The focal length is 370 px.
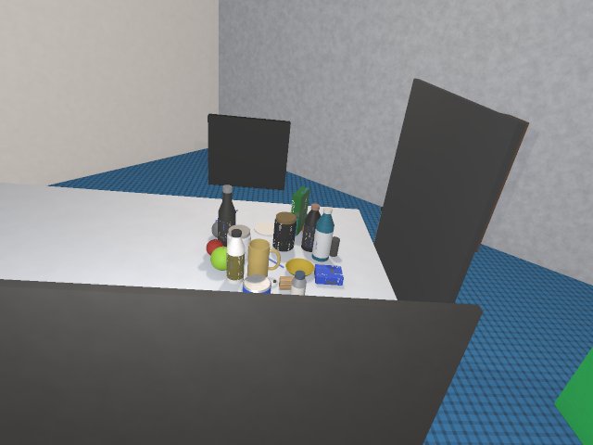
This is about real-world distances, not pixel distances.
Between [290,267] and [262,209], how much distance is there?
44.2 centimetres

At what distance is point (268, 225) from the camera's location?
1465 millimetres

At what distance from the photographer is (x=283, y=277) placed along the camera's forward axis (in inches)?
44.48

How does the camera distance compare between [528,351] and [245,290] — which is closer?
[245,290]

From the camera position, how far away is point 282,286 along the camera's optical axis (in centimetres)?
112.6

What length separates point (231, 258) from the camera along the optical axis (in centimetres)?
108.8

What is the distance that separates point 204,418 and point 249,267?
436mm

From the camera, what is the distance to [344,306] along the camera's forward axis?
703mm

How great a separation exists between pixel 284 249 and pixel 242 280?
8.85 inches

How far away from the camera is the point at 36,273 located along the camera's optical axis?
108.2cm

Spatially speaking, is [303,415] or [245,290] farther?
[245,290]

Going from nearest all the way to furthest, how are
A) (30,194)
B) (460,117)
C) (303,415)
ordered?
(303,415) < (460,117) < (30,194)

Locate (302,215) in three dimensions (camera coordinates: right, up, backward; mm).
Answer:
(23, 27, -1421)

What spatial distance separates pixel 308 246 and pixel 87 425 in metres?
0.805

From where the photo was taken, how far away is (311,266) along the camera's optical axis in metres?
1.228

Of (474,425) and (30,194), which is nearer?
(30,194)

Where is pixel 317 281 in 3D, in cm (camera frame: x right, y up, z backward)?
(6.6, -18.7, -117.0)

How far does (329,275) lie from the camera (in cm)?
117.2

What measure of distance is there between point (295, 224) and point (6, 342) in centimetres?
82.7

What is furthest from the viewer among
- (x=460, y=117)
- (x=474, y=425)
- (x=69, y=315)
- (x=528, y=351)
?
(x=528, y=351)

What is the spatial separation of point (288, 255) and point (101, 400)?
2.276 ft

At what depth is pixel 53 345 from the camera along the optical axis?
0.719 metres

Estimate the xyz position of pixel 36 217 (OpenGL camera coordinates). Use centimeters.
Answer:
(-95.1, 1.9, -134.8)
